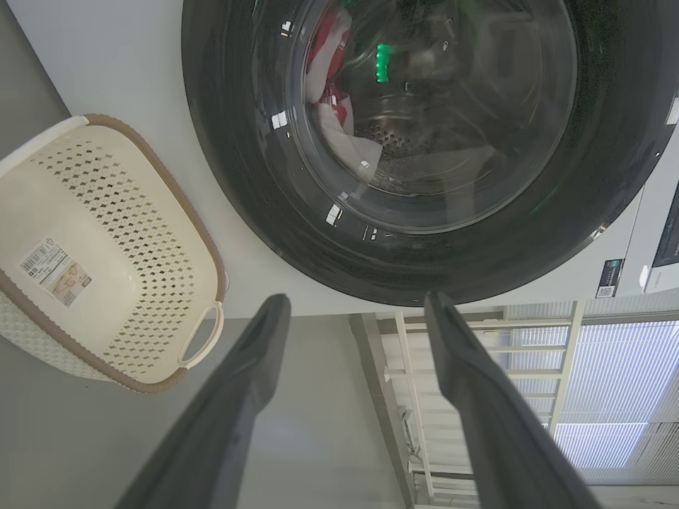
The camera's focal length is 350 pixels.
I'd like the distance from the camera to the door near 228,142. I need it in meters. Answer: 0.394
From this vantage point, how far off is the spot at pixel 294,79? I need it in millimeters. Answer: 418
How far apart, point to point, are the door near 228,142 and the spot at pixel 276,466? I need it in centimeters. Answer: 86.3
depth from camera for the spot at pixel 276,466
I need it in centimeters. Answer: 90.2
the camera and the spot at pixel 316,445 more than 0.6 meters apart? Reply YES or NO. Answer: YES
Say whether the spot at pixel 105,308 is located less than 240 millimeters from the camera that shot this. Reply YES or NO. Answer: NO
